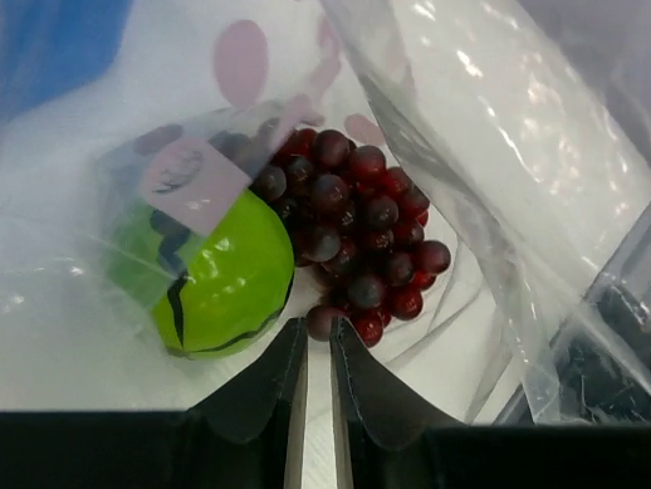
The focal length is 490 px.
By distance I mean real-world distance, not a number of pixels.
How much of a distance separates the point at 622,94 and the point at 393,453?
562 mm

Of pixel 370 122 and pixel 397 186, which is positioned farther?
pixel 370 122

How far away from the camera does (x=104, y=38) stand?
10.00 inches

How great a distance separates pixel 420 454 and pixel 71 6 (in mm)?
245

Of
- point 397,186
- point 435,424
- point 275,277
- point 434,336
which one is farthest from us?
point 434,336

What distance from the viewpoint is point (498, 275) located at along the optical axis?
36.0 cm

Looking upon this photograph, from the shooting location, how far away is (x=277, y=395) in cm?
8.6

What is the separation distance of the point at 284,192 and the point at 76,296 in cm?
11.6

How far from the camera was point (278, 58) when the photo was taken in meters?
0.33

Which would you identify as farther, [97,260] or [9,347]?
[97,260]

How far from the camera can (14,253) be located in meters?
0.23

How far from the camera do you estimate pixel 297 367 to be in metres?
0.11

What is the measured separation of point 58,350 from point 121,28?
0.17 meters

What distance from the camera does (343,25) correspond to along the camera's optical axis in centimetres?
36.9

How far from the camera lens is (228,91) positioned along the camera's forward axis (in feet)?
1.01

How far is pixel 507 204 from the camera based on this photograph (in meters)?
0.39

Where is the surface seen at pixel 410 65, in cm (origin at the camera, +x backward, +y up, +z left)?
(-38.5, 13.7, -6.5)

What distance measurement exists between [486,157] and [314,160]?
18.3 cm

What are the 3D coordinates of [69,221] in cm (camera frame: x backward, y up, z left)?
(-24.9, 1.2, 13.2)

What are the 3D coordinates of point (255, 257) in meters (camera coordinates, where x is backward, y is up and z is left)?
(-0.193, -0.005, 0.028)

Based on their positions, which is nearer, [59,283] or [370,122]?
[59,283]

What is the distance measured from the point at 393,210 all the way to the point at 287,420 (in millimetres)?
188

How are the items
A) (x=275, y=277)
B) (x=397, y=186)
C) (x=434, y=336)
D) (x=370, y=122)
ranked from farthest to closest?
(x=370, y=122) > (x=434, y=336) > (x=397, y=186) > (x=275, y=277)
